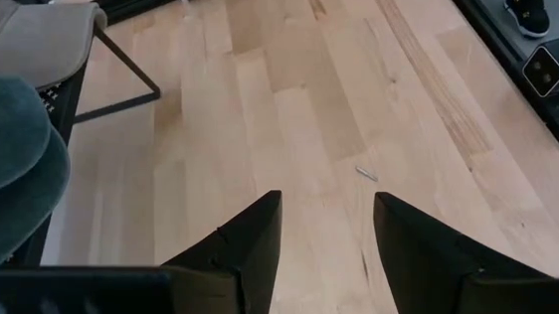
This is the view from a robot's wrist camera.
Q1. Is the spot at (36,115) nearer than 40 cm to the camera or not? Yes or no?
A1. Yes

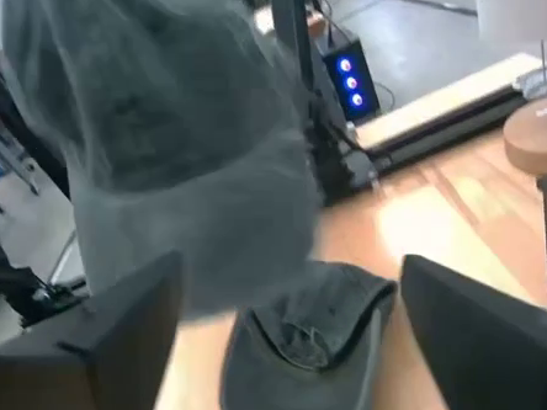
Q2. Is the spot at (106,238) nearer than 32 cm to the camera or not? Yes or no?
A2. Yes

